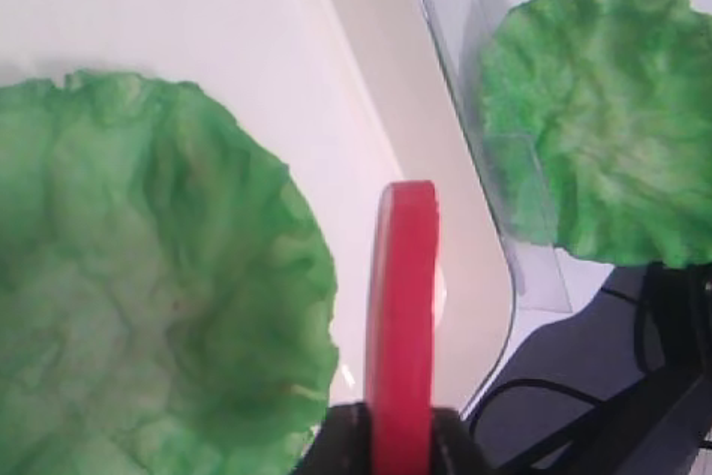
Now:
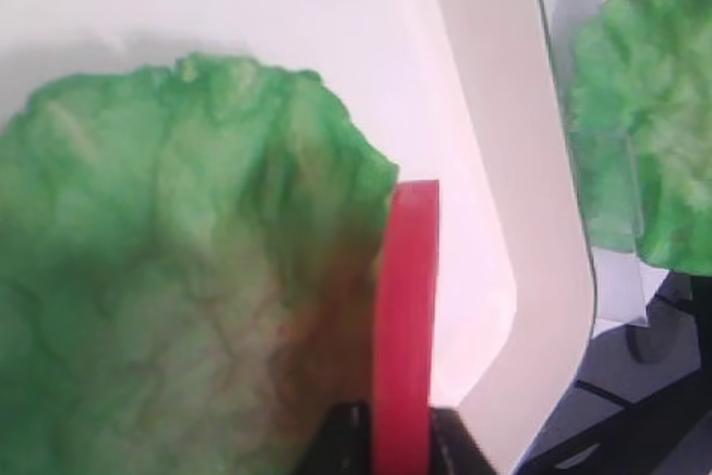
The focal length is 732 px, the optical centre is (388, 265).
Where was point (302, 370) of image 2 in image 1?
[203, 343]
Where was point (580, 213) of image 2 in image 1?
[490, 208]
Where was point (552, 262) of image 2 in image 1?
[471, 256]
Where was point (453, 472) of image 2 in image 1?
on the gripper
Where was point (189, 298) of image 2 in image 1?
[87, 276]
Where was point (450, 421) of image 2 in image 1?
on the gripper
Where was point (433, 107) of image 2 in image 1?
[342, 115]
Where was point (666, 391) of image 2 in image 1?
[633, 389]
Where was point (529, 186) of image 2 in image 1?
[441, 185]
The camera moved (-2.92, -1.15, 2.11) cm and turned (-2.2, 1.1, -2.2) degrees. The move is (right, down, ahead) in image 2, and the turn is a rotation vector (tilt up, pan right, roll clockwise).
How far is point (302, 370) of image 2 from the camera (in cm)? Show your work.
Match in image 1: (203, 343)
Lens distortion: small
With the camera's turn undone = (203, 343) rotated by (2.2, -1.1, 2.2) degrees = (186, 308)
Shift in x = 186 − 302 = -116 px
Pixels from centre = 186 − 388 = -202 px
Depth = (focal length × move right − pixels from centre × move ahead) ÷ shift = (732 × (-2.92) − (-202) × 2.11) ÷ (-116) = (-2137.44 − (-426.22)) ÷ (-116) = -1711.22 ÷ (-116) = 14.8 cm
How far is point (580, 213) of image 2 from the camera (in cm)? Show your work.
Match in image 1: (490, 208)
Lens distortion: small
With the camera's turn undone = (490, 208) rotated by (2.2, -1.1, 2.2) degrees = (479, 184)
Shift in x = 479 − 580 = -101 px
Pixels from centre = 479 − 388 = 91 px
Depth = (focal length × move right − pixels from centre × move ahead) ÷ shift = (732 × (-2.92) − 91 × 2.11) ÷ (-101) = (-2137.44 − 192.01) ÷ (-101) = -2329.45 ÷ (-101) = 23.1 cm
